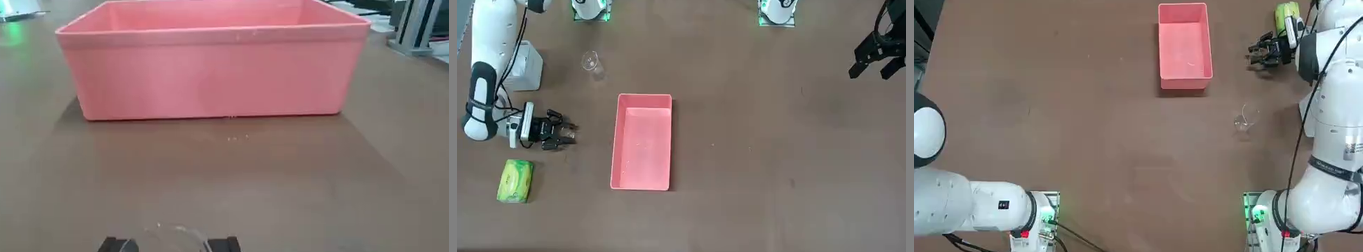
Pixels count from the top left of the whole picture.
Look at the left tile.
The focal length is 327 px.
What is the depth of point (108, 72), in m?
0.341
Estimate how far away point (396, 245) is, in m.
0.211
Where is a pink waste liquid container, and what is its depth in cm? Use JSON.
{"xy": [210, 70], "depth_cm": 34.0}
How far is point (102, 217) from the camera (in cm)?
24.3
